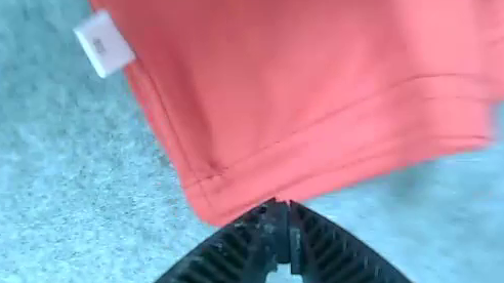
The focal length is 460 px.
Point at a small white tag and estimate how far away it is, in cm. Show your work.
Position in the image: (101, 44)
Edges: (86, 55), (120, 33)
Apparent span = sqrt((120 - 86)**2 + (55 - 33)**2) = 40 px
Physical span ~ 1.5 cm
Depth = focal length * physical span / apparent span = 460 * 1.5 / 40 = 17.2 cm
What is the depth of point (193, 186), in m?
0.197
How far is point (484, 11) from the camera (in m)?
0.186
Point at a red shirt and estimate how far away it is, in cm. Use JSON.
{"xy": [305, 46], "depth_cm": 18.4}
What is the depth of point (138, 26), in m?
0.177
